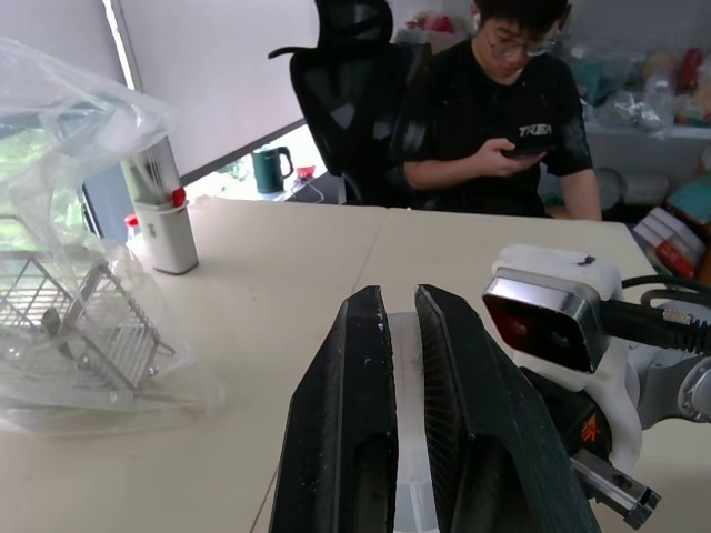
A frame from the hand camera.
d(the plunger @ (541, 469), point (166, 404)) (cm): Not in frame
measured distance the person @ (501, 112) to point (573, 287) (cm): 102.0
